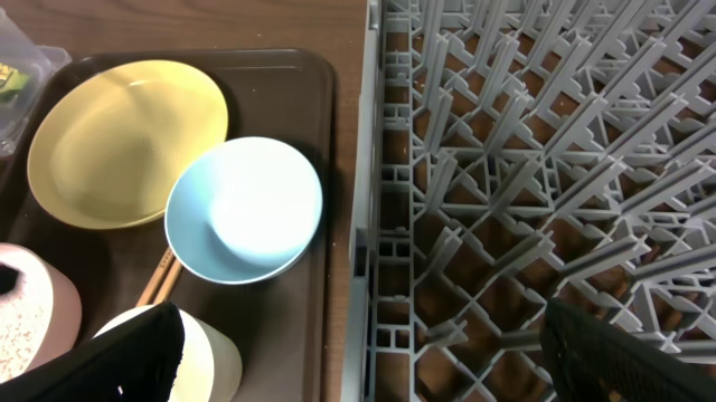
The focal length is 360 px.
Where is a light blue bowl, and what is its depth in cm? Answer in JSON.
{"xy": [244, 204], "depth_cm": 31.3}
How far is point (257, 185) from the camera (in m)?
0.315
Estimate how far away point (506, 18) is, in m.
0.392
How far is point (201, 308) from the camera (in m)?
0.286
